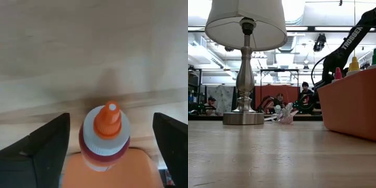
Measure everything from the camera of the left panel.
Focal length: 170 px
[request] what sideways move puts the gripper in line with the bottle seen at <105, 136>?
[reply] Left by 0.3 inches.
